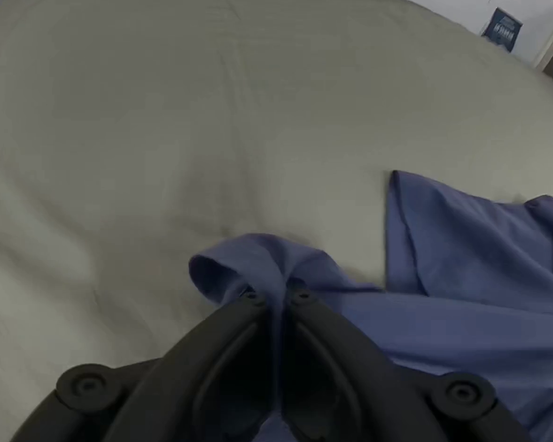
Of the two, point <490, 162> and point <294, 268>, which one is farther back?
point <490, 162>
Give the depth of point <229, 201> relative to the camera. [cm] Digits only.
15.1
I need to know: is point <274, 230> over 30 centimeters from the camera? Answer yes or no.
No
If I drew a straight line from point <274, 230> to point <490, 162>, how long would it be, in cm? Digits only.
23.6
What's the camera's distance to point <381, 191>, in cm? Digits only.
17.2
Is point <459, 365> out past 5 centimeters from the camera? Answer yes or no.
Yes
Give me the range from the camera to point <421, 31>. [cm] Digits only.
37.6
